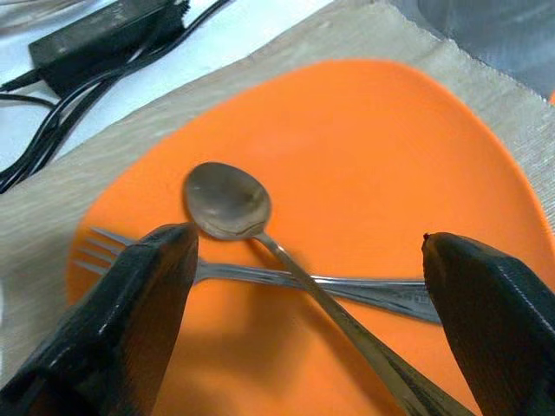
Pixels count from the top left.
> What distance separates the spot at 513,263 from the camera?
about 73 millimetres
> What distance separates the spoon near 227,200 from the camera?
about 190 millimetres
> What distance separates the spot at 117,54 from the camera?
about 297 millimetres
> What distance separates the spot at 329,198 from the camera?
about 188 millimetres
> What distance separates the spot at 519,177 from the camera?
about 174 millimetres
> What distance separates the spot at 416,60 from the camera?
about 236 millimetres
